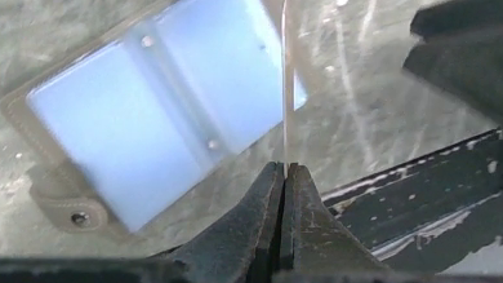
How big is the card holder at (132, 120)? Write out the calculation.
Real size ≈ 16.2 cm
Opposite edges: (31, 188), (279, 32)
Apparent size = √((279 - 31)² + (188 - 32)²) = 293 px
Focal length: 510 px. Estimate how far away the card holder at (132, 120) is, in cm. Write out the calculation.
Distance from the camera = focal length × real size / apparent size = 510 × 16.2 / 293 = 28.2 cm
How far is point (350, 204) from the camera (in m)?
0.383
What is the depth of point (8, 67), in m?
0.244
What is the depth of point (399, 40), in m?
0.376
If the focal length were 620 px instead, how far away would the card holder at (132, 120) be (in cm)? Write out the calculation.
Distance from the camera = focal length × real size / apparent size = 620 × 16.2 / 293 = 34.3 cm
